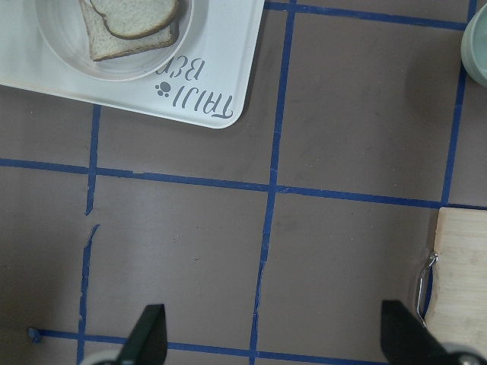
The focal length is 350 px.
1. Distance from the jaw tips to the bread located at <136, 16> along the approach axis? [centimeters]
30.2 cm
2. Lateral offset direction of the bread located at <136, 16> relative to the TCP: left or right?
Left
